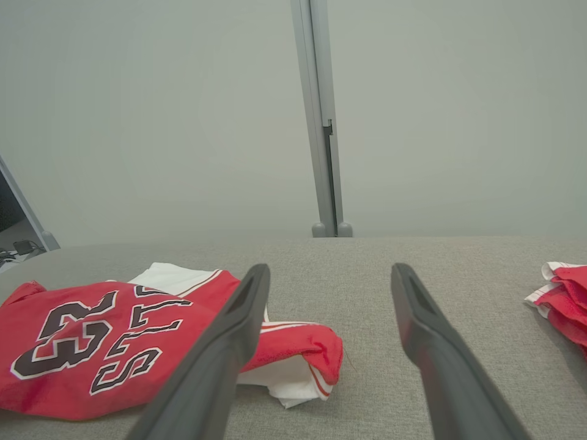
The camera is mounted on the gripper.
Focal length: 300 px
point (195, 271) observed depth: 0.437m.
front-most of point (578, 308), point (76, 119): Point (578, 308).
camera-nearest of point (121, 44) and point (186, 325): Point (186, 325).
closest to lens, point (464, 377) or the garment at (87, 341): Point (464, 377).
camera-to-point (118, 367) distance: 0.247m.
